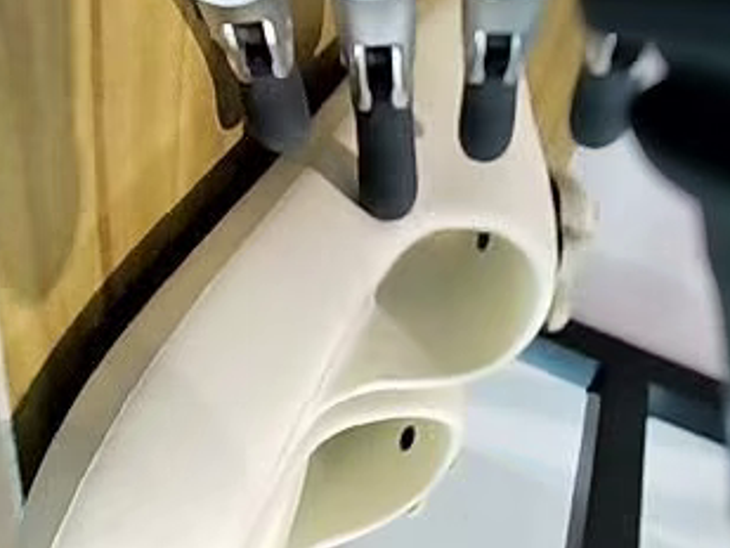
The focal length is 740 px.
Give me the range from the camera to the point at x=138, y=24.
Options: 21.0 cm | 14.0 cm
14.0 cm
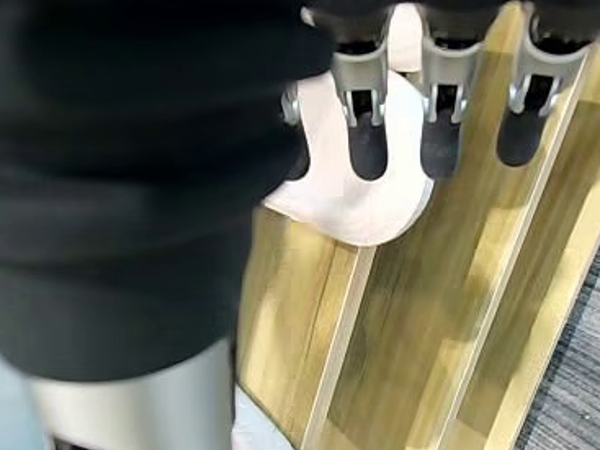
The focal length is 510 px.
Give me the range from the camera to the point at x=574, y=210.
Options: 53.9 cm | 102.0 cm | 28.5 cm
53.9 cm
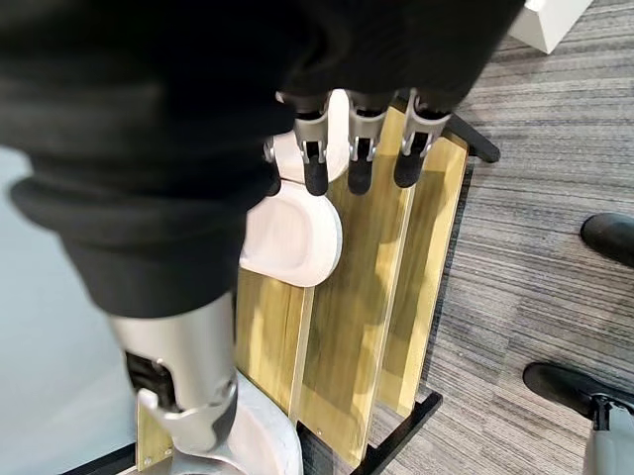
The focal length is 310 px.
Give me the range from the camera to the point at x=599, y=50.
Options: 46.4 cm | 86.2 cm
46.4 cm
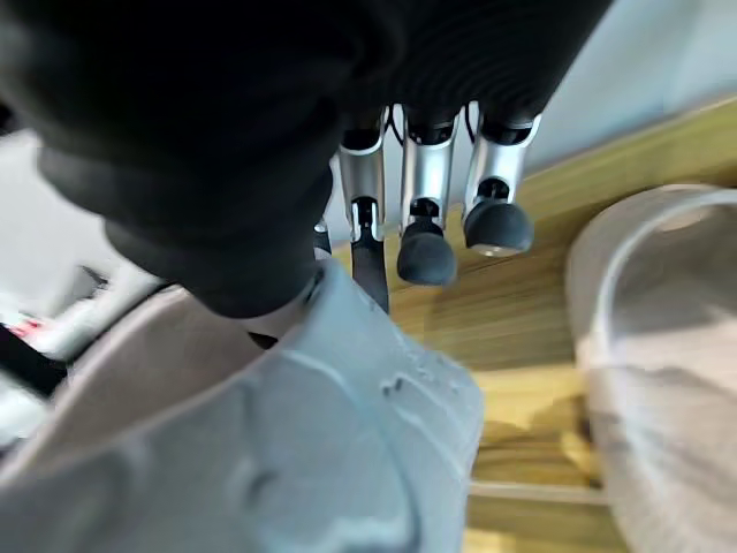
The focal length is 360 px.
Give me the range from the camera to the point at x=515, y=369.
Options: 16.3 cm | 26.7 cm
26.7 cm
